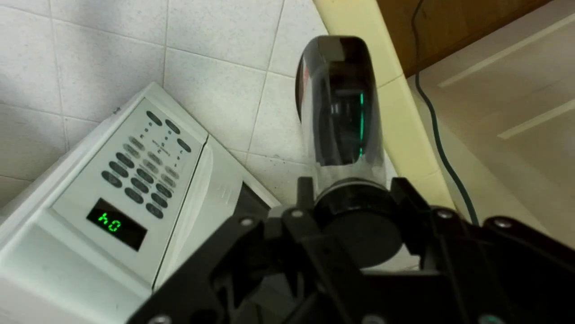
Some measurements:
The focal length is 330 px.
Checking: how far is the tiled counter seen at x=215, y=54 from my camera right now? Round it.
35 centimetres
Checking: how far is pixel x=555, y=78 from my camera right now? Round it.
90 centimetres
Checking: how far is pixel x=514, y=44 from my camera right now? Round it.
110 centimetres
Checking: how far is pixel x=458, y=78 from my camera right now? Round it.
113 centimetres
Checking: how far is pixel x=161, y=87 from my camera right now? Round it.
37 centimetres
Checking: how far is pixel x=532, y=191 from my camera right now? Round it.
70 centimetres
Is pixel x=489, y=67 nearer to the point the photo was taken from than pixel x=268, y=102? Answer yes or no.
no
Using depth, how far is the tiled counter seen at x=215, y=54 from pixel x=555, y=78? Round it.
98 centimetres
